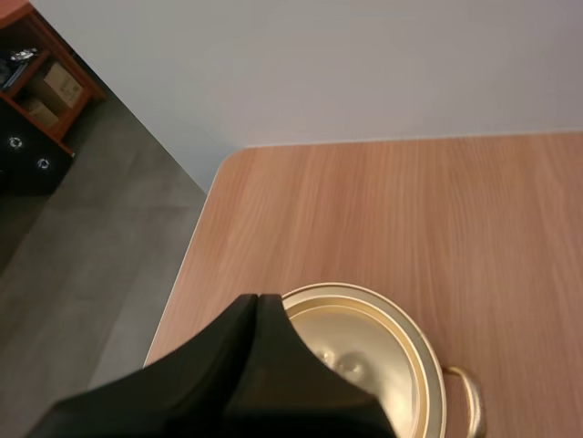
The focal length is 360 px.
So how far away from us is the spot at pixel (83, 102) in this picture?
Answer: 216.0 centimetres
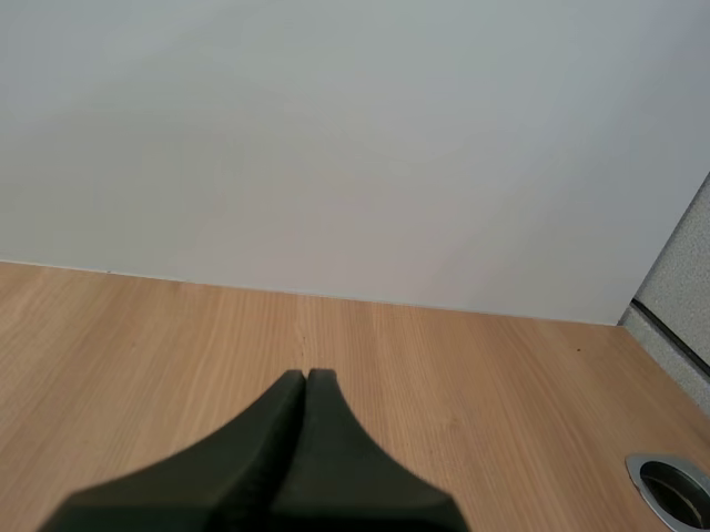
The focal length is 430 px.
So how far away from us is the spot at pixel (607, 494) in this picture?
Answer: 33.1 centimetres
